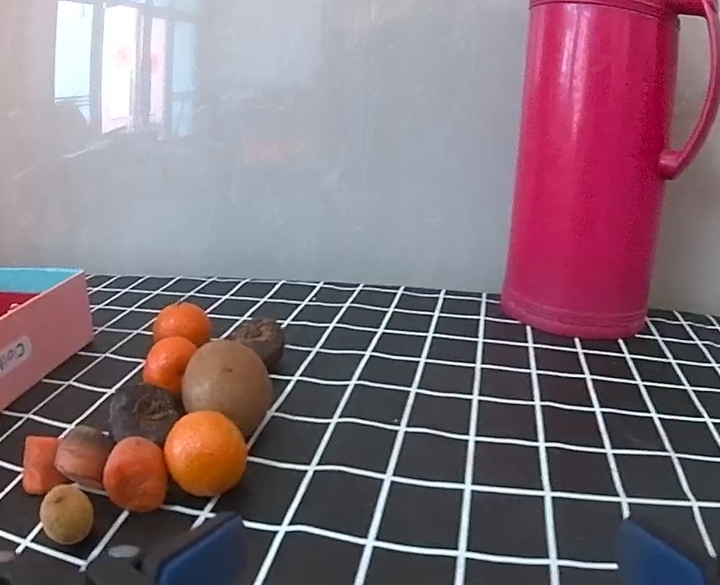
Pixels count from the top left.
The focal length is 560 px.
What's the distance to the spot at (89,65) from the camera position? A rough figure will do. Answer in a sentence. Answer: The camera sees the spot at (89,65) at a depth of 0.59 m.
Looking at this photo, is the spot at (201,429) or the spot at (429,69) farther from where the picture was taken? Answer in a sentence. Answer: Given the spot at (201,429) and the spot at (429,69), the farther one from the lens is the spot at (429,69).
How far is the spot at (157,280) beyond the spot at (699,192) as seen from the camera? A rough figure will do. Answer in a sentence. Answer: Taking the spot at (699,192) as the reference, the spot at (157,280) is farther away by 0.09 m.
